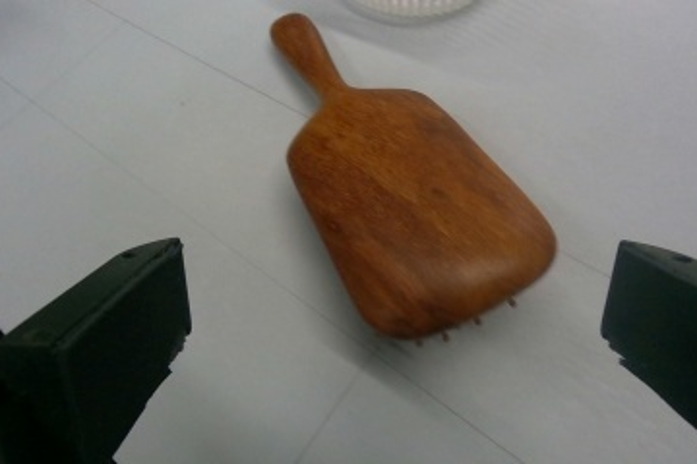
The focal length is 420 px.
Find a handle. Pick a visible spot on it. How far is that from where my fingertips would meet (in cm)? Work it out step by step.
Where the fingertips would meet: pixel (388, 256), depth ~ 11.2 cm
Handle: pixel (295, 33), depth ~ 26.4 cm
Forward = object depth - fingertip depth = 26.4 - 11.2 = 15.2 cm
Right of the fingertips ~ -4.7 cm
Down from the fingertips ~ -13.1 cm
Distance = sqrt(forward**2 + right**2 + down**2) = sqrt(15.2**2 + (-4.7)**2 + (-13.1)**2) = 20.6 cm
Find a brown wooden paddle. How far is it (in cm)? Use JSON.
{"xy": [436, 234], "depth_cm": 16.0}
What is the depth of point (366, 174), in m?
0.183
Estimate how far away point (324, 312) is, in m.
0.210
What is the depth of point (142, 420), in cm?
20.0
